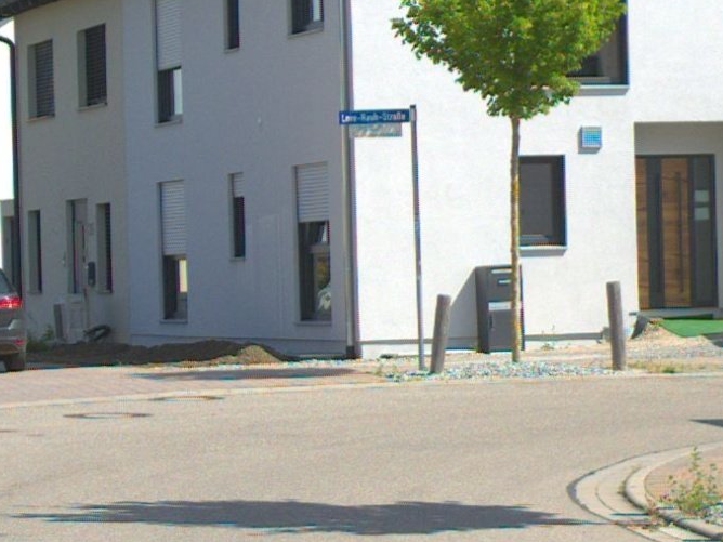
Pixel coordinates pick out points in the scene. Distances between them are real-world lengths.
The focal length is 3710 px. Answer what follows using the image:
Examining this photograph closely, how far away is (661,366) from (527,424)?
27.2 ft

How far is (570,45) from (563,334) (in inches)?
356

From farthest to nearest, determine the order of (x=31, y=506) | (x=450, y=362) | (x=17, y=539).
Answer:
1. (x=450, y=362)
2. (x=31, y=506)
3. (x=17, y=539)

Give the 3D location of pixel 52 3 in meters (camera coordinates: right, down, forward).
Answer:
(-5.31, -4.55, 63.67)

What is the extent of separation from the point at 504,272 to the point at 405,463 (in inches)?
830

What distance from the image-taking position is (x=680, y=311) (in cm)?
4990

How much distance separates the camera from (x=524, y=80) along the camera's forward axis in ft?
134

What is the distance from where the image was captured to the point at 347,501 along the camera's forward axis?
23413 millimetres

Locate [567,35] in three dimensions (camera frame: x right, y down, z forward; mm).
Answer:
(2208, -2507, 39851)

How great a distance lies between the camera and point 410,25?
157 feet

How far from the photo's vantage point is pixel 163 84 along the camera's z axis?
192ft

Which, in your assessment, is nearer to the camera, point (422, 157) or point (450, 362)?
point (450, 362)

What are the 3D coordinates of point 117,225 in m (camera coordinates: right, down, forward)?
(-4.03, -0.75, 61.31)

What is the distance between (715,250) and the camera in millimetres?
50123

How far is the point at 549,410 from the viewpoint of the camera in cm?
3387

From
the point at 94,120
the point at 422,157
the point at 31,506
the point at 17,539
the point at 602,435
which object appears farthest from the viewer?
the point at 94,120

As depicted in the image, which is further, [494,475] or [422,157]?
[422,157]

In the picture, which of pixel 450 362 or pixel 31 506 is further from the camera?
pixel 450 362

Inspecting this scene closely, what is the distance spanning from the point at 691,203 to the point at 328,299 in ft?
16.6

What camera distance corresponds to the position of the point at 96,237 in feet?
206

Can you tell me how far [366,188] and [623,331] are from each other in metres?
3.86

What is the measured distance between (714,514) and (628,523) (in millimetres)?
542

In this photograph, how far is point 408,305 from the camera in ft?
157
